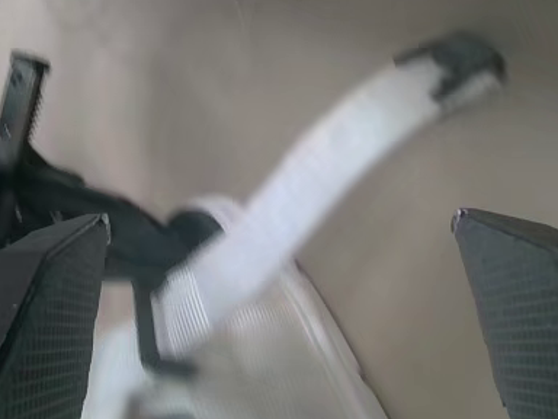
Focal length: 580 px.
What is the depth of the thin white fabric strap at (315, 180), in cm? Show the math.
True span ≈ 10.6 cm
Opposite edges: (159, 336), (434, 63)
Span in the image = √((434 − 159)² + (336 − 63)²) = 387 px
Distance = focal length × true span / span in the image = 580 × 10.6 / 387 = 15.9 cm
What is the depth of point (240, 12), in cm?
23.0
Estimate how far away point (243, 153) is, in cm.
22.9
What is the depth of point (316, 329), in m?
0.183
